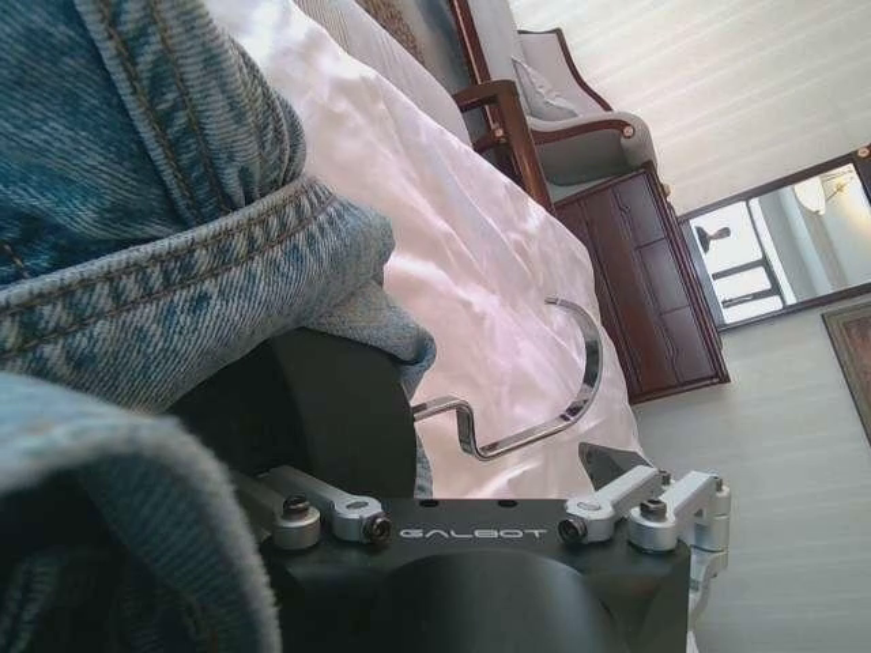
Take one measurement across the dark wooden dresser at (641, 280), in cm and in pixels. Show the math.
Real size ≈ 113.6 cm
Endpoints: (603, 183), (684, 389)
Apparent size = √((684 − 603)² + (389 − 183)²) = 221 px
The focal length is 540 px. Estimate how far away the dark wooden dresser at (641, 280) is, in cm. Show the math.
Depth = focal length × real size ÷ apparent size = 540 × 113.6 ÷ 221 = 277.6 cm
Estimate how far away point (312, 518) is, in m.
0.117
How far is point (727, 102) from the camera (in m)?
2.979
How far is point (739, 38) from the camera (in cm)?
295.9
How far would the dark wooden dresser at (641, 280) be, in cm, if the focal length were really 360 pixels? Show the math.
Depth = focal length × real size ÷ apparent size = 360 × 113.6 ÷ 221 = 185.0 cm
